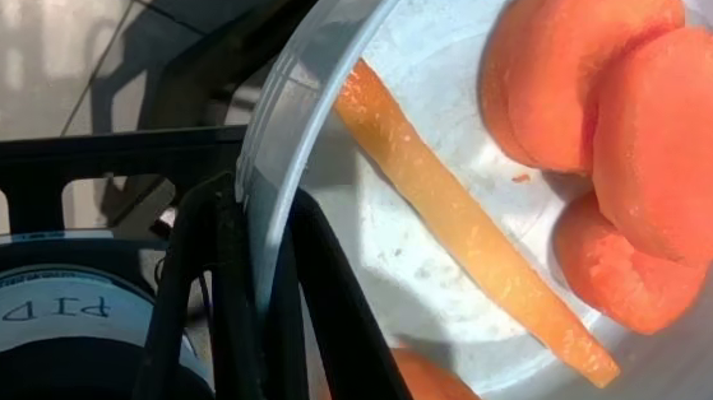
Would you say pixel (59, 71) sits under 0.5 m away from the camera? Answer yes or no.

No

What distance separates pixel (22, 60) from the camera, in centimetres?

64.8

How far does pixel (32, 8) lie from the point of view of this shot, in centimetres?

63.1

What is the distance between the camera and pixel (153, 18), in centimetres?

67.3

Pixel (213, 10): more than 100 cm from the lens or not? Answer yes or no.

No

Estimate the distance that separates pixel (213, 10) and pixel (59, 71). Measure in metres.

0.139

